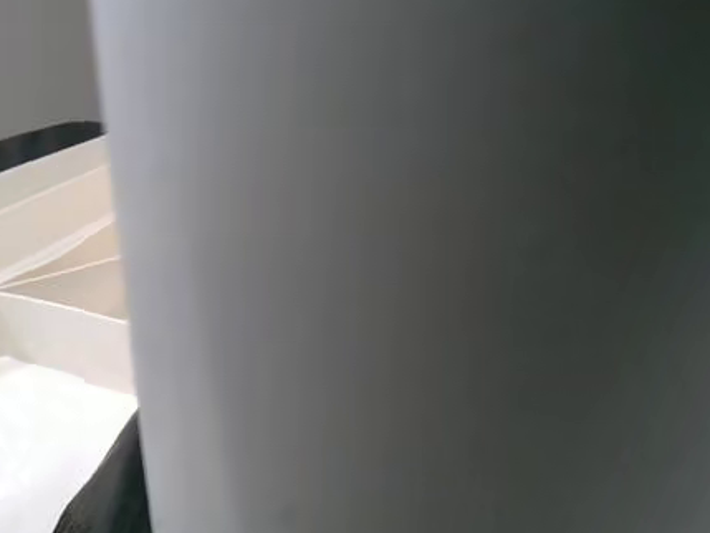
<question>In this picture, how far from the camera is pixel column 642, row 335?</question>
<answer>It's about 5.1 centimeters away.</answer>
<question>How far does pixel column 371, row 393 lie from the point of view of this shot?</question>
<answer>It's 5.3 centimeters away.</answer>
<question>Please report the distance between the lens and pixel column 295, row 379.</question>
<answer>5.4 centimeters.</answer>
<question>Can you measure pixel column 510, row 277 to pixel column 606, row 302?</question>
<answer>That's roughly 0.7 centimeters.</answer>
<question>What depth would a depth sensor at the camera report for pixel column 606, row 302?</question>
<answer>About 5.0 centimeters.</answer>
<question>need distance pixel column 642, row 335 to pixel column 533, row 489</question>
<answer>Just about 1.5 centimeters.</answer>
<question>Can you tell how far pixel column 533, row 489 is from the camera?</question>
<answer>5.5 centimeters.</answer>
